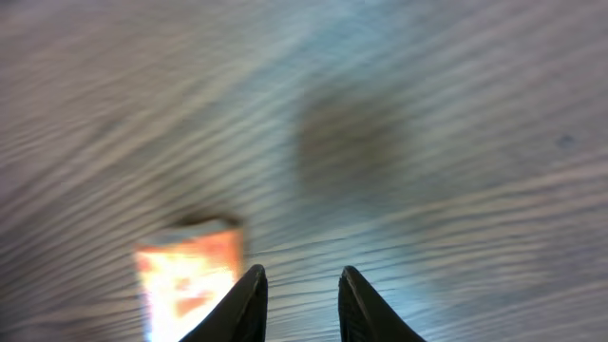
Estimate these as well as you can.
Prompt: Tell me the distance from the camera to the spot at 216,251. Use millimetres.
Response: 205 mm

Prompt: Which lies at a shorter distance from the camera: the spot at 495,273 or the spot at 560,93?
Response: the spot at 560,93

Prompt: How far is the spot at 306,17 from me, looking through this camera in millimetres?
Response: 173 mm

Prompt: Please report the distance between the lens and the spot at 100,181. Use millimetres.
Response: 216 mm

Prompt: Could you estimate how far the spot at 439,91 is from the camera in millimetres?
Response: 173 mm

